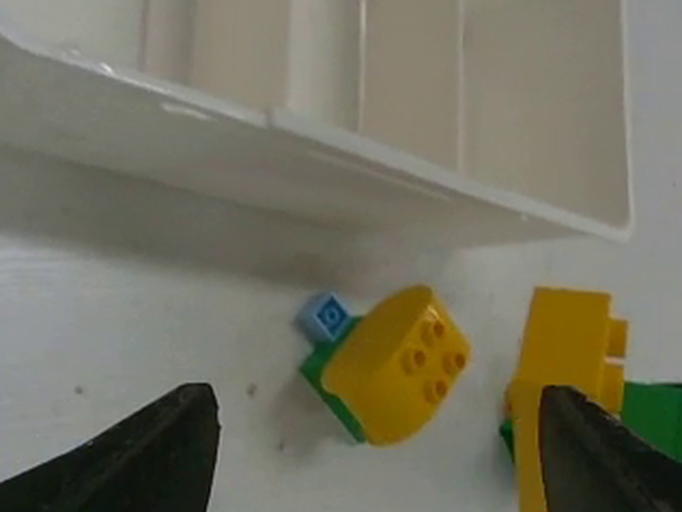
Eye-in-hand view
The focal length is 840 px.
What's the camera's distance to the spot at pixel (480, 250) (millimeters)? 445 millimeters
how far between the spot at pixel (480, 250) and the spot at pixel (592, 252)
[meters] 0.109 meters
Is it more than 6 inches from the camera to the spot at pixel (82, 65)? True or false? true
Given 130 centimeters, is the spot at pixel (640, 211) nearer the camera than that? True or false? true
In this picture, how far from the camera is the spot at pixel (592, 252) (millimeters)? 516 millimeters
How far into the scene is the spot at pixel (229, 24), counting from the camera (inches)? 12.8 inches
